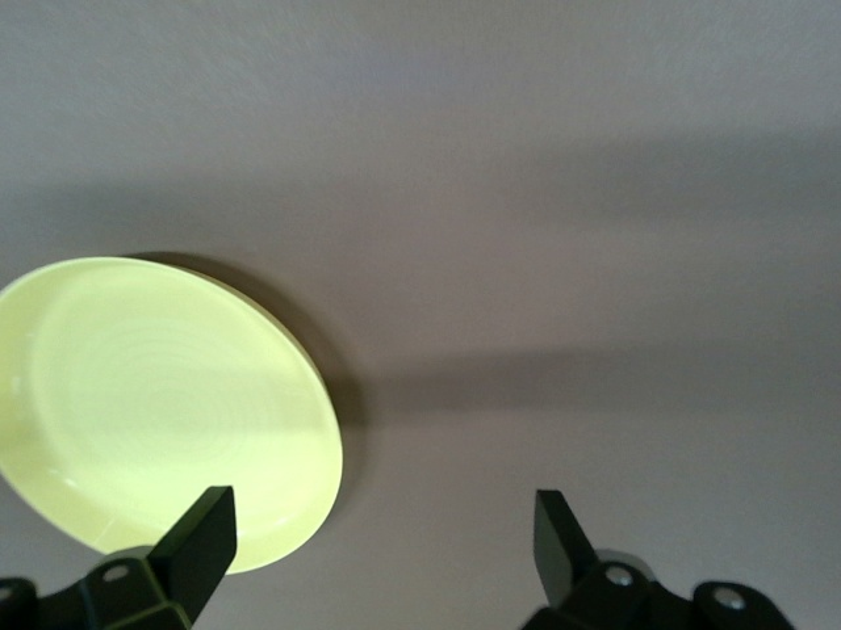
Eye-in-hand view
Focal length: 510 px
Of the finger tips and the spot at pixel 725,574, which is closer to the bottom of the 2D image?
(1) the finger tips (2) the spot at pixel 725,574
(2)

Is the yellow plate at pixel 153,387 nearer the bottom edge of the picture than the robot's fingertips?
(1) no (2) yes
(1)

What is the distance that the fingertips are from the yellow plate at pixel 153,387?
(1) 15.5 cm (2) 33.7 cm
(1)

